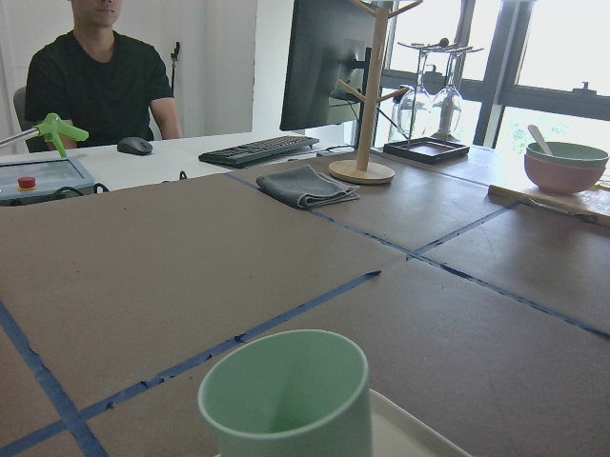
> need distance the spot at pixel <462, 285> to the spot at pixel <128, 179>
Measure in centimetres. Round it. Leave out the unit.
82
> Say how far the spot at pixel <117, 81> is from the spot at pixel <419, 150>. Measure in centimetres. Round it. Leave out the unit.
104
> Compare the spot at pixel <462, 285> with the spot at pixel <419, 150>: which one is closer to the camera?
spot at pixel <462, 285>
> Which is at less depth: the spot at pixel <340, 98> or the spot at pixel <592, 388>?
spot at pixel <592, 388>
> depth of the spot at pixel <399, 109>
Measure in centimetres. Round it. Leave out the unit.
116
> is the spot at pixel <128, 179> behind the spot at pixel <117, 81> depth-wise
nope
